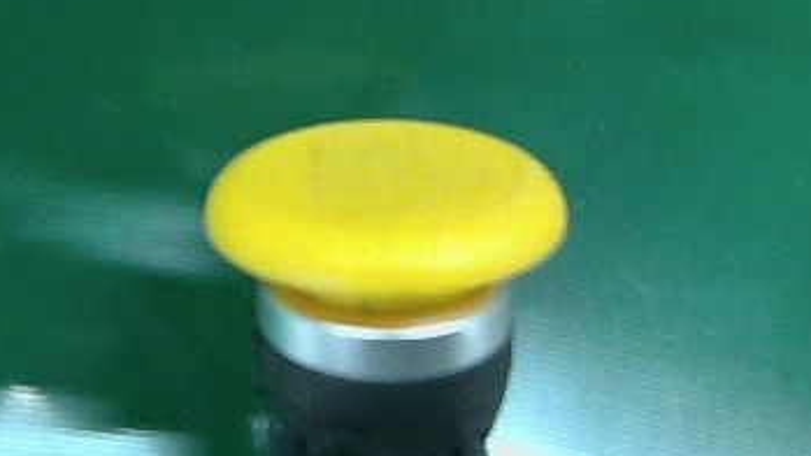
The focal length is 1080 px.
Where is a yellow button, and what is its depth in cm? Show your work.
Position in the image: (372, 219)
Edge pixels: (207, 221), (565, 221)
Size in the image = 565 − 207 = 358 px
Actual size ≈ 4.1 cm
Distance from the camera = focal length × actual size / size in the image = 1080 × 4.1 / 358 = 12.4 cm
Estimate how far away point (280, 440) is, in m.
0.13
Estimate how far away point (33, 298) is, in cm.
14.3
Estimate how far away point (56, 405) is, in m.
0.15
